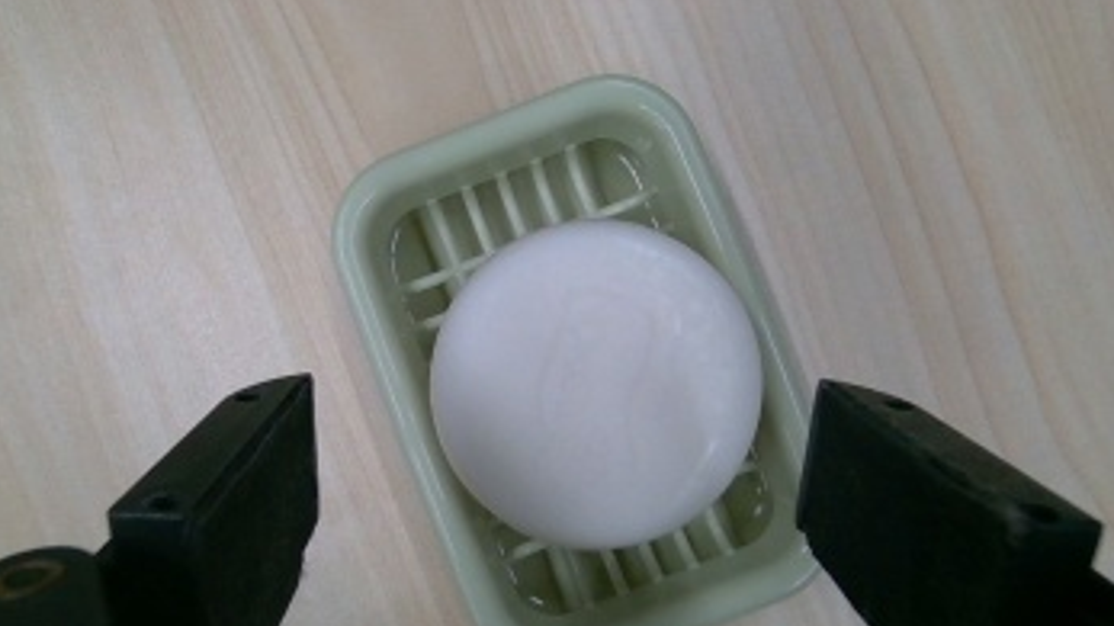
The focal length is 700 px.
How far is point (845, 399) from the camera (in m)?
0.087
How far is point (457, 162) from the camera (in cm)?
15.3
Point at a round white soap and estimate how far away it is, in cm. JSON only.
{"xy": [598, 380], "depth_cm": 13.2}
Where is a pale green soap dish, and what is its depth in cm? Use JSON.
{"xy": [380, 242], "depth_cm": 15.8}
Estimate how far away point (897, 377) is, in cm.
18.3
